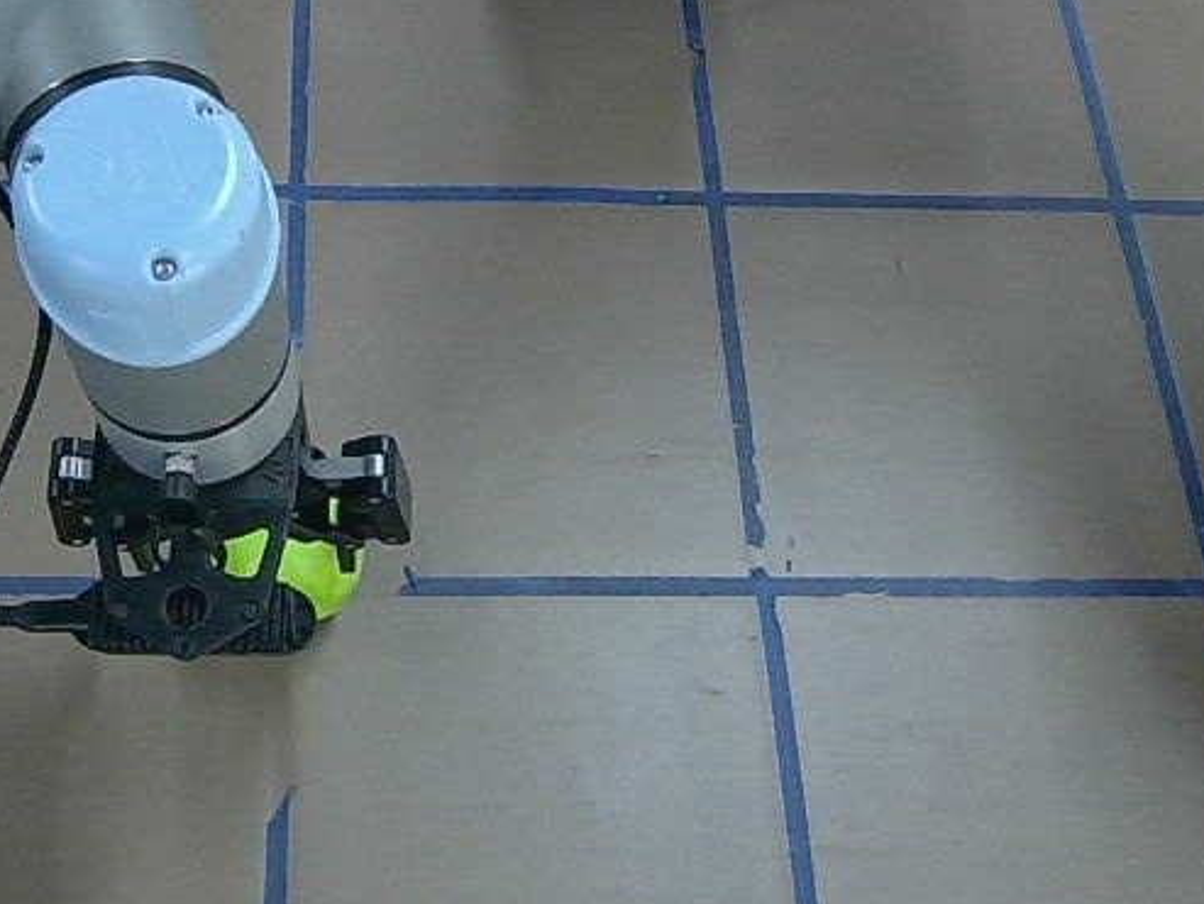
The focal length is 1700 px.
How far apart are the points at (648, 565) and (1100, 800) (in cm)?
24.2
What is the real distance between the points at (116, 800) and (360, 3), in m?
0.495
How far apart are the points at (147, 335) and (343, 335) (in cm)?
42.5
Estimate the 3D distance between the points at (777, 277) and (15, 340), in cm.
42.2
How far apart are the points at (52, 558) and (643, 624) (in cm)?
29.9
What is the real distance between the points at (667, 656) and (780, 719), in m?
0.062
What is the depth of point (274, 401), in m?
0.592
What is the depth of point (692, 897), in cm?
78.8
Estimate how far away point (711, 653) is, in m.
0.845
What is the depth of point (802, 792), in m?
0.813
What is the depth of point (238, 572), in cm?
62.1
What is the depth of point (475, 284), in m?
0.947
